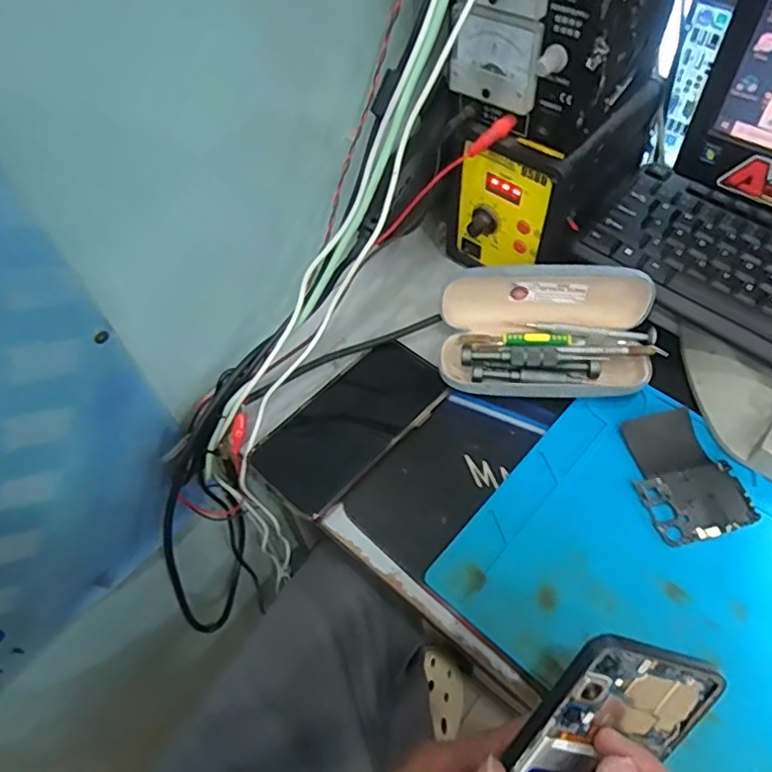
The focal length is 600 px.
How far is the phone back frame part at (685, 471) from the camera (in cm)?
42.4
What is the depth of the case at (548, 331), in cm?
46.3
